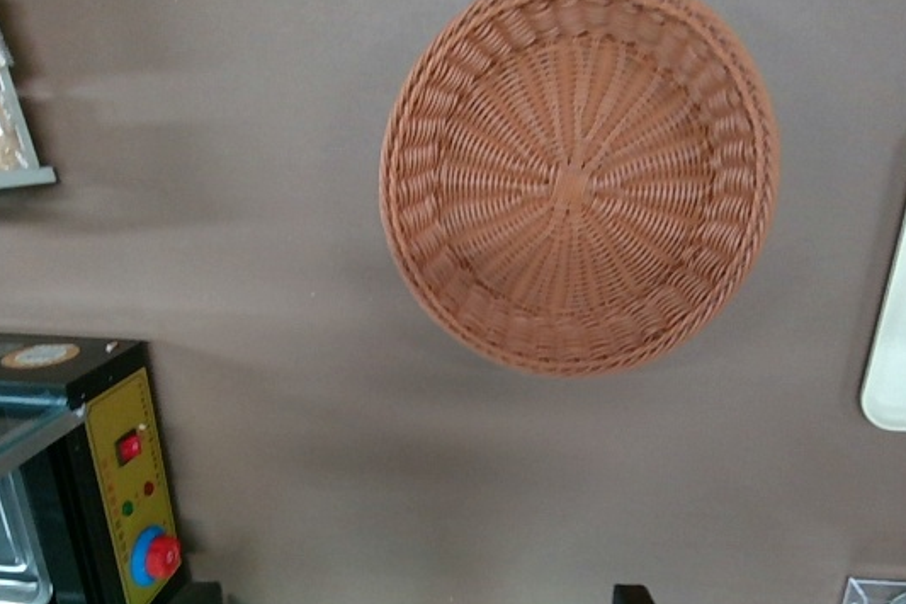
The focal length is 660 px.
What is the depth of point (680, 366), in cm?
58.9
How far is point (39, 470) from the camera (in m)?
0.55
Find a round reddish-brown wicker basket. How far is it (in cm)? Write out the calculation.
Pixel: (578, 162)
Edge pixels: (419, 63), (741, 278)
Size in the image = sqrt((741 - 419)^2 + (278 - 63)^2) = 387 px
Physical size: about 28.5 cm
Depth = focal length * physical size / size in the image = 660 * 28.5 / 387 = 48.6 cm
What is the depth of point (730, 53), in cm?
44.1
